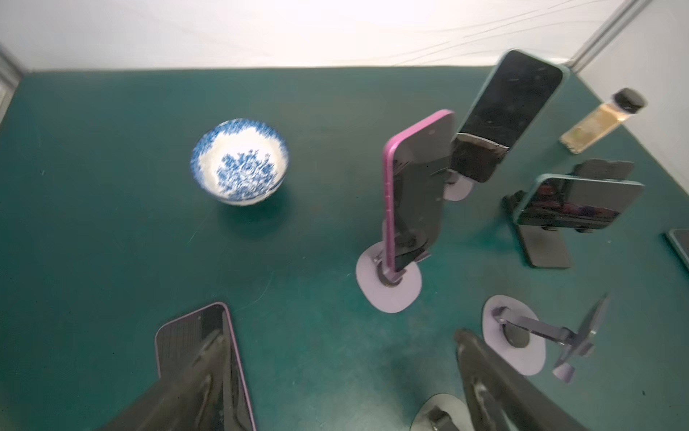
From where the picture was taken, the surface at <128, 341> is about 0.254 m away.
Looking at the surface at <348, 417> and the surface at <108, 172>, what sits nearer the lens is the surface at <348, 417>.
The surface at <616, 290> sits 0.366 m from the camera.
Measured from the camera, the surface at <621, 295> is 0.363 m away.
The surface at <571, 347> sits 0.247 m from the camera.
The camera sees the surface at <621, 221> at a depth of 0.424 m.
